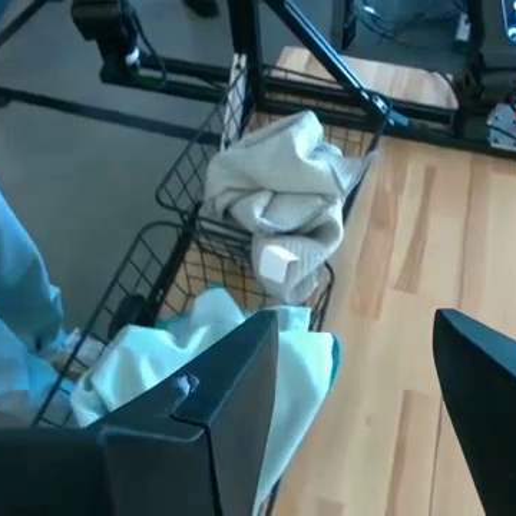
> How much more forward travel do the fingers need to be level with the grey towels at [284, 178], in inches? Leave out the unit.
17.0
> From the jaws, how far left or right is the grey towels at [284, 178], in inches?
2.2 left
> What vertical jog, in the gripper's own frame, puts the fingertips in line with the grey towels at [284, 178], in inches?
1.9 down
